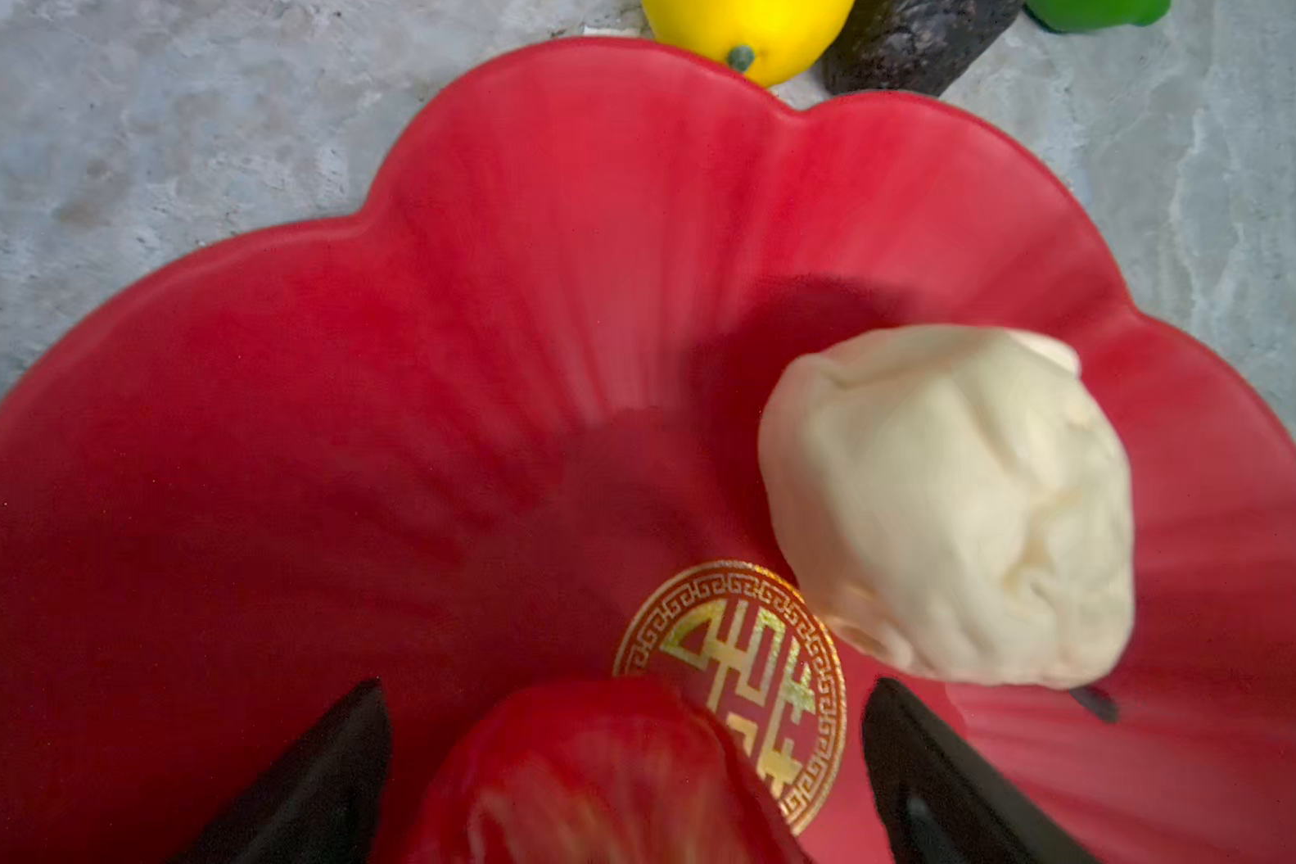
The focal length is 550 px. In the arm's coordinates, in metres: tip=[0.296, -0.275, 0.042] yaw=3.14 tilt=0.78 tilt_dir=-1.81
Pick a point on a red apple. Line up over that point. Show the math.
Red apple: at (598, 775)
Going straight down, the gripper lands at: (620, 706)
Error right in the image ~ -0.008 m
Error up in the image ~ -0.002 m
Image right, in the arm's axes = (cos(yaw), sin(yaw)) = (cos(3.14), sin(3.14)) = (-1.000, 0.002)
Image up, in the arm's axes = (-sin(yaw), cos(yaw)) = (-0.002, -1.000)
Move = error right * image right + error up * image up = -0.008 * (-1.000, 0.002) + (-0.002) * (-0.002, -1.000) = (0.008, 0.002) m
Goal = tip + move = (0.296, -0.275) + (0.008, 0.002) = (0.304, -0.273) m
Distance to move = sqrt(0.008**2 + 0.002**2) = 0.008 m
Lined up before moving (within 0.02 m)? 0.008 < 0.02, so yes
